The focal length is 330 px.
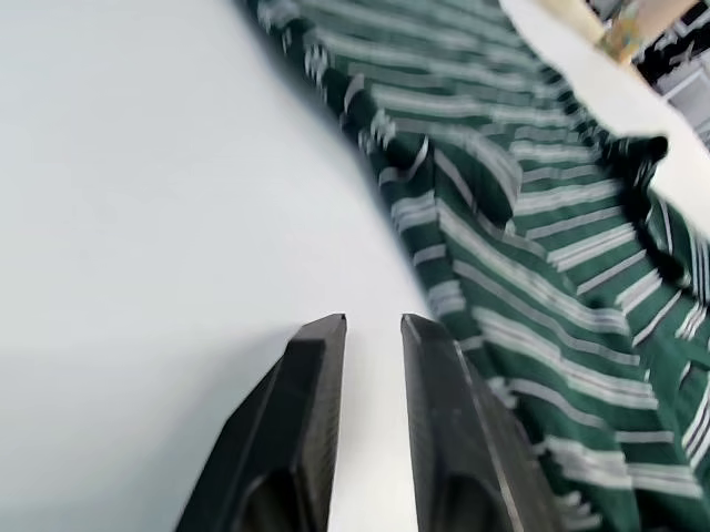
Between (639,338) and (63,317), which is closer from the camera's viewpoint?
(63,317)

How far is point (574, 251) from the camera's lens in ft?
0.697

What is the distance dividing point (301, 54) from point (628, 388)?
222 millimetres

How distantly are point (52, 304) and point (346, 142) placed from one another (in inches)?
5.03

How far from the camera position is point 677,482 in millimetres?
147

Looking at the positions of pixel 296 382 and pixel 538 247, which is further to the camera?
pixel 538 247

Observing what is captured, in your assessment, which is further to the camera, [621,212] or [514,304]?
[621,212]

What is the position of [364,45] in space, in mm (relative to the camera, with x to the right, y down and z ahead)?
(1, -142, 197)

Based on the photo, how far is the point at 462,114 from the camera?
0.213 meters

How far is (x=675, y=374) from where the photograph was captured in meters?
0.199

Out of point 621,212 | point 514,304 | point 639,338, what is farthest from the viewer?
point 621,212

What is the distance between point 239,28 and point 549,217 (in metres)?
0.202

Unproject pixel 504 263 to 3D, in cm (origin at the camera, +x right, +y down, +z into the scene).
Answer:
(6.5, -1.2, 15.4)

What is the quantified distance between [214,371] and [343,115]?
130 mm

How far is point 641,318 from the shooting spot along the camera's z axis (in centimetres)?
21.2

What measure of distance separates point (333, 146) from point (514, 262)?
10.1cm

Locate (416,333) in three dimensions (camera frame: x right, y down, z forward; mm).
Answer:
(13, 10, 77)

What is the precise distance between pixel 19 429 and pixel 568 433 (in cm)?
16.2

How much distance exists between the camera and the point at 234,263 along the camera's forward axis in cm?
11.0

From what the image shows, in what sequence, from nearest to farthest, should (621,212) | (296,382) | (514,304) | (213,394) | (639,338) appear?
(296,382) → (213,394) → (514,304) → (639,338) → (621,212)

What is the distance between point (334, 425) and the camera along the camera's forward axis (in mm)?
77

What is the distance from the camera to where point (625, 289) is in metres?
0.217

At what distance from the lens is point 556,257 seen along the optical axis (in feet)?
0.594
